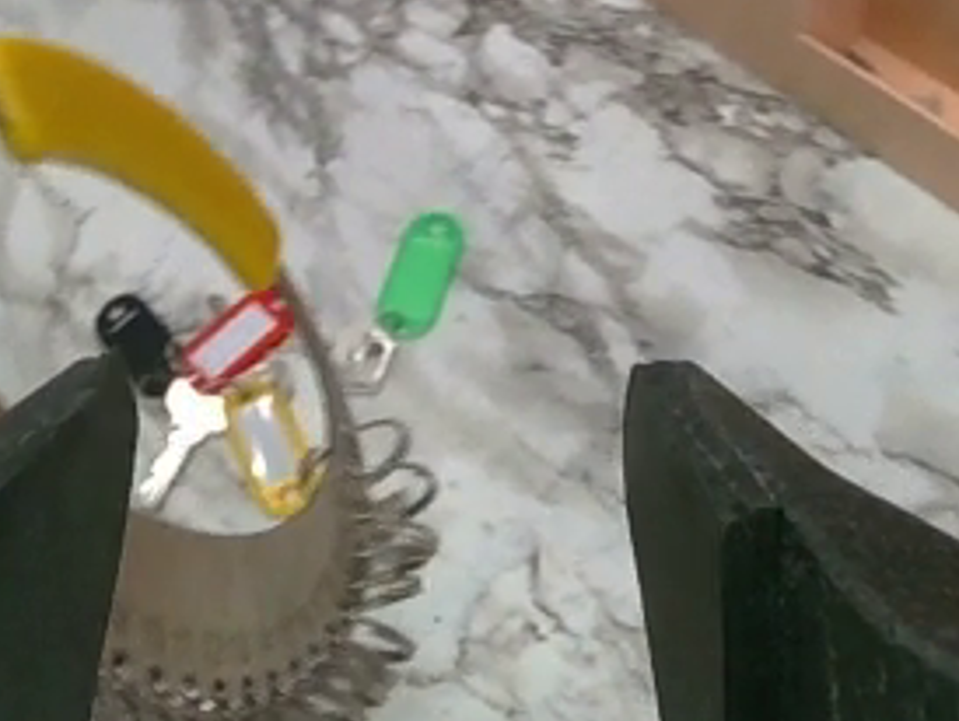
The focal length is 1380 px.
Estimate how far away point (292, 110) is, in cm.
53.2
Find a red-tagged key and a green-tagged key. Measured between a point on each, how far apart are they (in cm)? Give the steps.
Red-tagged key: pixel (218, 344), depth ≈ 48.0 cm
Green-tagged key: pixel (428, 243), depth ≈ 48.1 cm
Offset across the image ≈ 8.1 cm
Depth offset = 48.1 - 48.0 = 0.1 cm
Straight-line distance = sqrt(offset across the image^2 + depth offset^2) = sqrt(8.1^2 + 0.1^2) = 8.1 cm
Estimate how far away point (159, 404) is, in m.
0.483
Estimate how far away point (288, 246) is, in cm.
50.1
